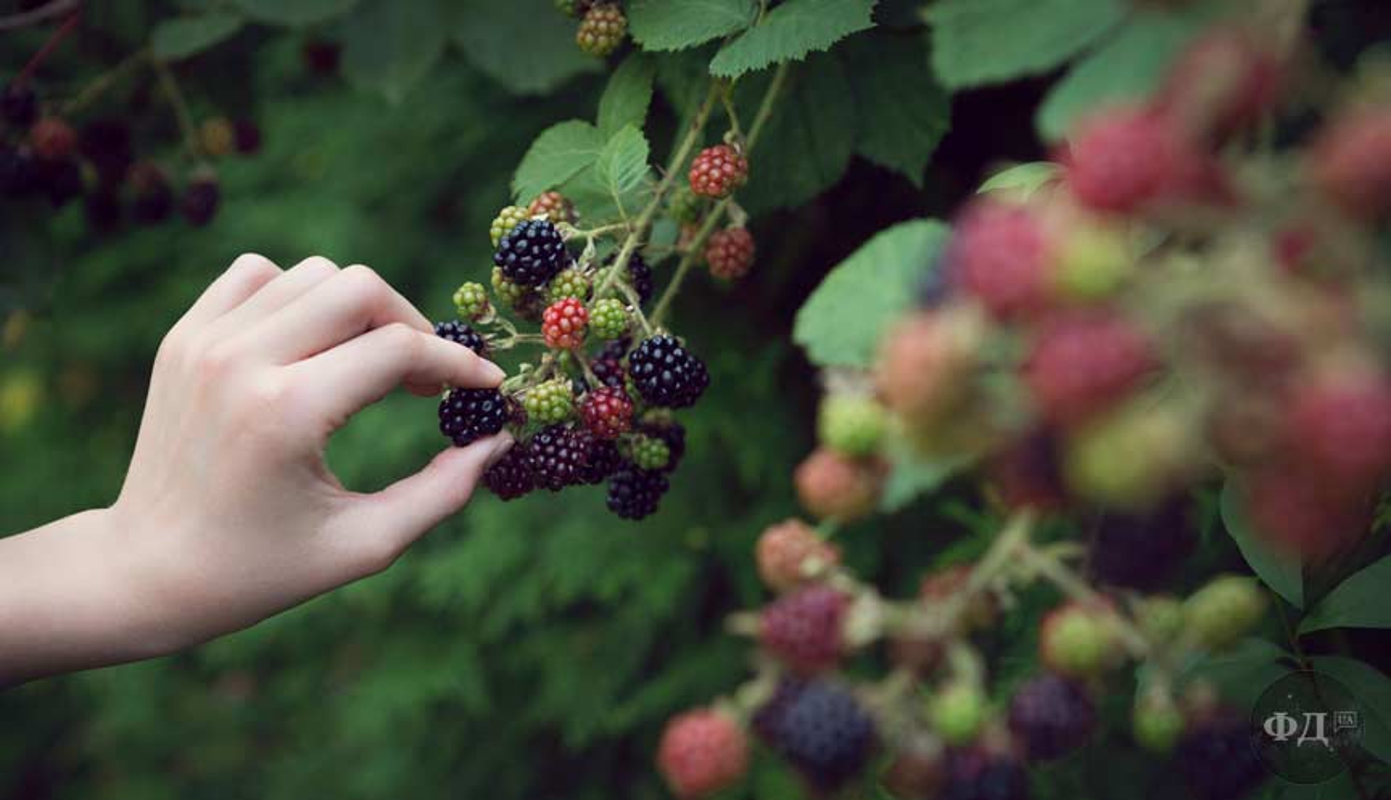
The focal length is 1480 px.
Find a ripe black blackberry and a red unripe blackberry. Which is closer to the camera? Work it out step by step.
Ripe black blackberry: pixel (823, 734), depth ≈ 25.5 cm
Red unripe blackberry: pixel (1134, 161), depth ≈ 21.8 cm
Compare the depths: 21.8 < 25.5
Closer: red unripe blackberry
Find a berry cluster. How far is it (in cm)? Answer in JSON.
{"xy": [577, 366], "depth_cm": 37.3}
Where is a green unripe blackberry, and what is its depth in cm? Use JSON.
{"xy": [1224, 610], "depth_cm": 26.4}
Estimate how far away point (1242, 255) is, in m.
0.214
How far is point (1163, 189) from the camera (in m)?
0.217
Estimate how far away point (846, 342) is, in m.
0.265
